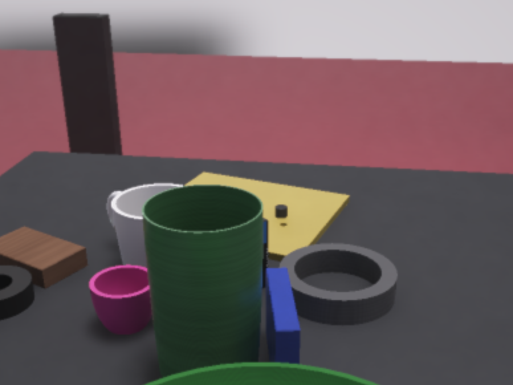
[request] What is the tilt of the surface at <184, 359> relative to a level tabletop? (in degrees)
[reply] 87 degrees
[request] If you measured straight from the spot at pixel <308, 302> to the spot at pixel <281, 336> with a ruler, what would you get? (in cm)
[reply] 11.1 centimetres
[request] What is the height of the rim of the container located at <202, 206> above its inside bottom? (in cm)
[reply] 12.3 centimetres
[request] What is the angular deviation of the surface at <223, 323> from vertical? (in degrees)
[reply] 1 degree
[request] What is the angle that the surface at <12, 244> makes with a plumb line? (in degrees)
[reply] 90 degrees
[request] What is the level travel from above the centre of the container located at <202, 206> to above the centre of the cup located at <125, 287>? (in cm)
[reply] 9.0 centimetres
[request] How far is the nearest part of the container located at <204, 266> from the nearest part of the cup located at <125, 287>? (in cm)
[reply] 2.5 centimetres
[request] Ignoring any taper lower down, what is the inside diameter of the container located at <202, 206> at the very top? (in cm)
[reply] 7.8 centimetres
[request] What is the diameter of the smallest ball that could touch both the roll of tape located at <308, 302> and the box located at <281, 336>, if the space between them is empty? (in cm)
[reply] 2.4 centimetres
